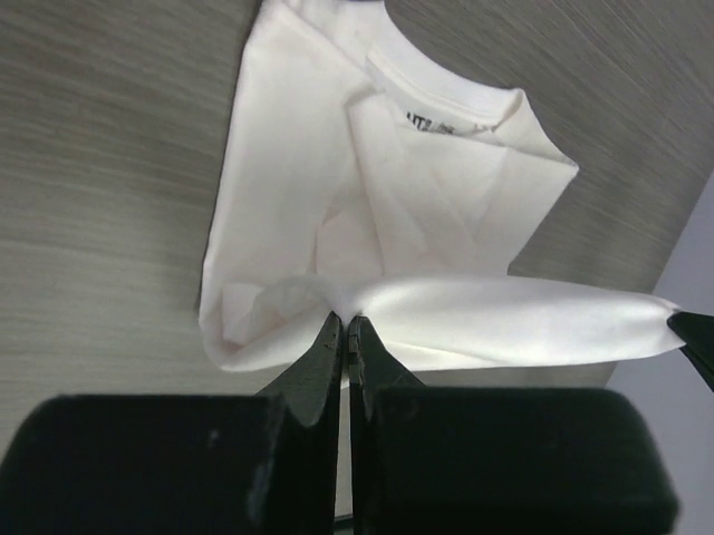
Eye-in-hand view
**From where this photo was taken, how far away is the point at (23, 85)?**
about 20.4 cm

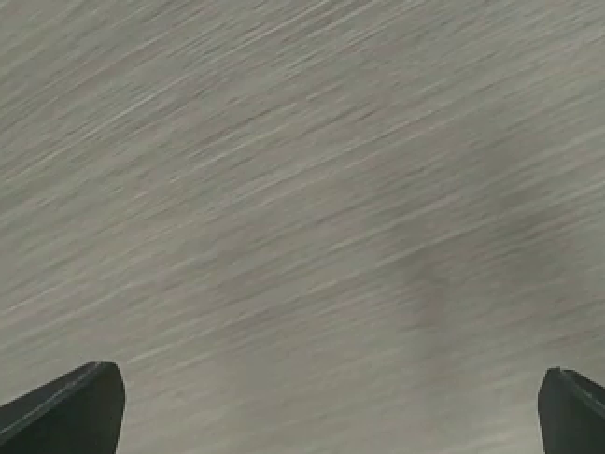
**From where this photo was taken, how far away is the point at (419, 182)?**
about 31.2 cm

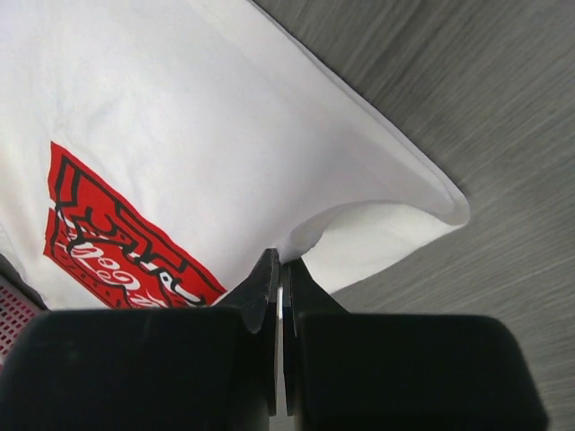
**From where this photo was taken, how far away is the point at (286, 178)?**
about 23.2 cm

